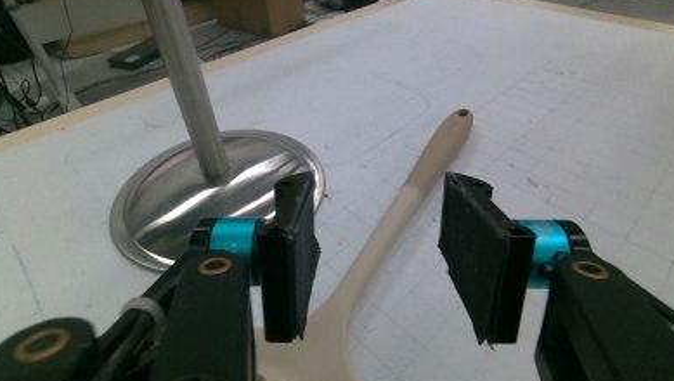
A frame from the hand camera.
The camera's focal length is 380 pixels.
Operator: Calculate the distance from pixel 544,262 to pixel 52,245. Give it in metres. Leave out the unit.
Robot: 0.28
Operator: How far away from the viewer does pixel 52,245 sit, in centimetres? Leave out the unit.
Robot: 24
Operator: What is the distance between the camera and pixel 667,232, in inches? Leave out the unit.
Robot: 9
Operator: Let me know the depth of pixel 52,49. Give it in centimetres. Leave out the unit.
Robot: 215
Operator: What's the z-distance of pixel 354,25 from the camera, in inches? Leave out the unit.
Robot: 20
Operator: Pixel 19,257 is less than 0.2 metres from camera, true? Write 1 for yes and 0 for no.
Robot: 0
